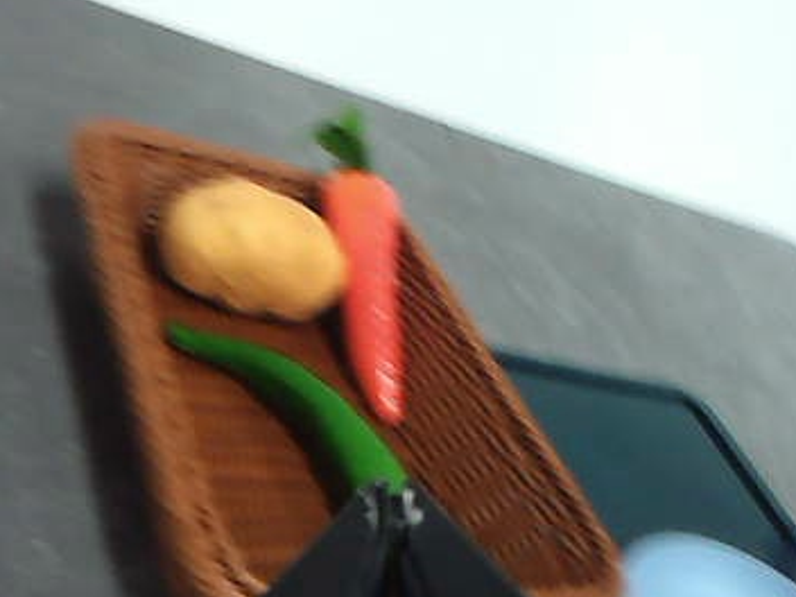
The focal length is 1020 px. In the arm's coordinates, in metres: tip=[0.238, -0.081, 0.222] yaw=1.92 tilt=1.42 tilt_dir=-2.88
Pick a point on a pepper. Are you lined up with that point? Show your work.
Pepper: pixel (297, 405)
Going straight down, the gripper lands: below the image
Offset right in the image ≈ 0.045 m
Offset up in the image ≈ 0.264 m
Image right, in the arm's axes = (cos(yaw), sin(yaw)) = (cos(1.92), sin(1.92)) = (-0.342, 0.940)
Image up, in the arm's axes = (-sin(yaw), cos(yaw)) = (-0.940, -0.342)
Move = offset right · image right + offset up · image up = 0.045 · (-0.342, 0.940) + 0.264 · (-0.940, -0.342) = (-0.264, -0.048) m
Goal = tip + move = (0.238, -0.081) + (-0.264, -0.048) = (-0.026, -0.129) m
Distance to move = √((-0.264)² + (-0.048)²) = 0.268 m
Lined up (within 0.02 m)? 0.268 ≥ 0.02, so no
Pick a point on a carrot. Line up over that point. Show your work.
Carrot: pixel (369, 283)
Going straight down, the gripper lands: below the image
Offset right in the image ≈ 0.066 m
Offset up in the image ≈ 0.351 m
Image right, in the arm's axes = (cos(yaw), sin(yaw)) = (cos(1.92), sin(1.92)) = (-0.342, 0.940)
Image up, in the arm's axes = (-sin(yaw), cos(yaw)) = (-0.940, -0.342)
Move = offset right · image right + offset up · image up = 0.066 · (-0.342, 0.940) + 0.351 · (-0.940, -0.342) = (-0.353, -0.058) m
Goal = tip + move = (0.238, -0.081) + (-0.353, -0.058) = (-0.115, -0.139) m
Distance to move = √((-0.353)² + (-0.058)²) = 0.358 m
Lined up before the move (within 0.02 m)? 0.358 ≥ 0.02, so no
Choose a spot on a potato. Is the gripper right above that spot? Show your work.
Potato: pixel (254, 247)
Going straight down, the gripper lands: below the image
Offset right in the image ≈ 0.004 m
Offset up in the image ≈ 0.326 m
Image right, in the arm's axes = (cos(yaw), sin(yaw)) = (cos(1.92), sin(1.92)) = (-0.342, 0.940)
Image up, in the arm's axes = (-sin(yaw), cos(yaw)) = (-0.940, -0.342)
Move = offset right · image right + offset up · image up = 0.004 · (-0.342, 0.940) + 0.326 · (-0.940, -0.342) = (-0.308, -0.108) m
Goal = tip + move = (0.238, -0.081) + (-0.308, -0.108) = (-0.070, -0.189) m
Distance to move = √((-0.308)² + (-0.108)²) = 0.326 m
Lined up (within 0.02 m)? 0.326 ≥ 0.02, so no
